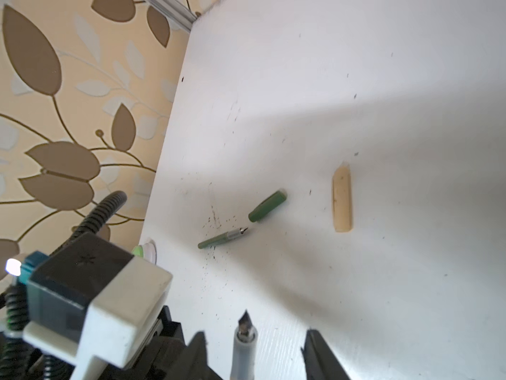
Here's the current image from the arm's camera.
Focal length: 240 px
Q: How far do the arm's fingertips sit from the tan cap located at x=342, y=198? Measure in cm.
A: 16.3 centimeters
